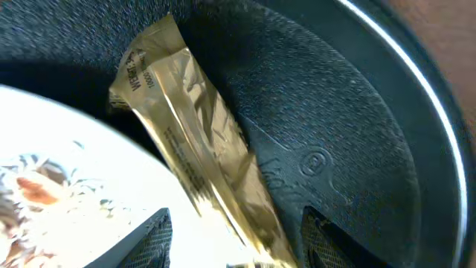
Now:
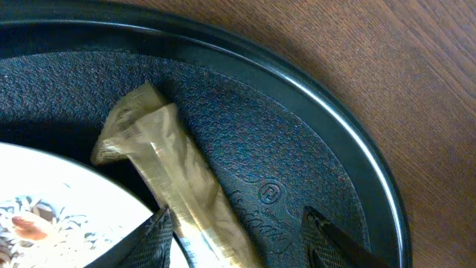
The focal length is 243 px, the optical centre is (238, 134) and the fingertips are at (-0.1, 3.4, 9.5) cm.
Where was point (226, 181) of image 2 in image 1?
[263, 147]
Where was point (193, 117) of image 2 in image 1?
[229, 65]
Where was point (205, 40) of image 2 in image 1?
out of view
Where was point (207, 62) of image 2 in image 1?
out of view
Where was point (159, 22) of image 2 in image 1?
out of view
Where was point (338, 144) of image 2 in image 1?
[403, 107]
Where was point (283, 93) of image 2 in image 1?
[344, 35]
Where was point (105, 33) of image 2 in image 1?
out of view
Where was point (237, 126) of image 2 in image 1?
[282, 78]
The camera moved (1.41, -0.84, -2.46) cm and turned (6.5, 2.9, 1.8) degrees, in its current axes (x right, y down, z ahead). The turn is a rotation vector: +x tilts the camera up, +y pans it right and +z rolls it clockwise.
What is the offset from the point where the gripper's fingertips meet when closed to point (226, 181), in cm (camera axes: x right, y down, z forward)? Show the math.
Match in image 1: (263, 147)
Lens distortion: small
Without the rotation = (263, 147) rotated by (-6.5, -2.9, -1.8) degrees = (252, 174)
Shift in x = 252 - 226 = 26 px
Pixels from centre = 252 - 238 = 14 px
Depth = (focal length · move right - pixels from centre · move ahead) / shift = (243 · 1.41 - 14 · (-2.46)) / 26 = (342.63 - (-34.44)) / 26 = 377.07 / 26 = 14.5 cm
Right of the camera = (x - centre x) · depth / focal length = (226 - 238) · 14.5 / 243 = -0.7 cm
Down from the camera = (y - centre y) · depth / focal length = (181 - 134) · 14.5 / 243 = 2.8 cm
From the fingertips = (right, down, depth) - fingertips = (-0.7, 2.8, 14.5) - (-0.1, 3.4, 9.5) = (-0.6, -0.6, 5.0) cm
Between the fingers? no
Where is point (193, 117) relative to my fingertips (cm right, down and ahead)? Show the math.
Match in image 1: (229, 65)
Lens distortion: small
Without the rotation = (229, 65) rotated by (-6.5, -2.9, -1.8) degrees = (215, 94)
Shift in y = 94 - 117 = -23 px
Pixels from centre = 94 - 134 = -40 px
Depth = (focal length · move down - pixels from centre · move ahead) / shift = (243 · (-0.84) - (-40) · (-2.46)) / (-23) = (-204.12 - 98.4) / (-23) = -302.52 / (-23) = 13.2 cm
Right of the camera = (x - centre x) · depth / focal length = (193 - 238) · 13.2 / 243 = -2.4 cm
Down from the camera = (y - centre y) · depth / focal length = (117 - 134) · 13.2 / 243 = -0.9 cm
From the fingertips = (right, down, depth) - fingertips = (-2.4, -0.9, 13.2) - (-0.1, 3.4, 9.5) = (-2.3, -4.3, 3.7) cm
Between the fingers? no
